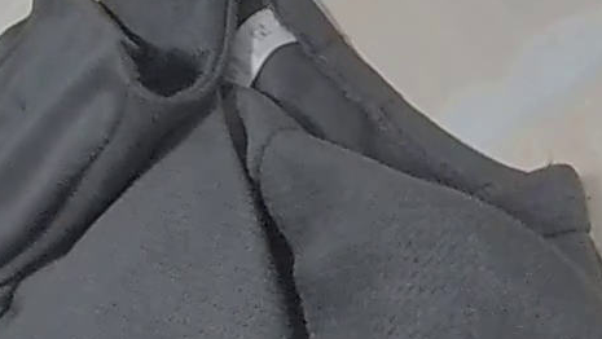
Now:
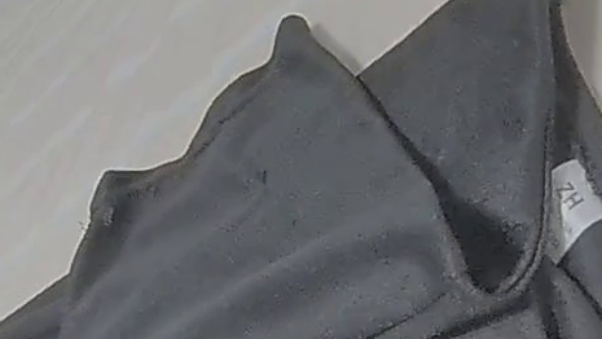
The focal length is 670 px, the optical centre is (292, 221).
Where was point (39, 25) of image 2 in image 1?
out of view
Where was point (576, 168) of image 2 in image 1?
[267, 14]
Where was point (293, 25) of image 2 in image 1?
out of view
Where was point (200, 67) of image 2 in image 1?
out of view
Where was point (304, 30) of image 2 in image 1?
out of view
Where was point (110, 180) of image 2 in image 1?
out of view
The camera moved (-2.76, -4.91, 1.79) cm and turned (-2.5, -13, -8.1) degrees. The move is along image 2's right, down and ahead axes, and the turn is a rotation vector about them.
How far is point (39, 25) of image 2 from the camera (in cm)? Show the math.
Same point in image 1: out of view, so can't triangulate
Depth ~ 60.6 cm
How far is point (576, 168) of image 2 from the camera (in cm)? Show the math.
Same point in image 1: (267, 14)
Lens distortion: too large to triangulate
Depth ~ 15.7 cm
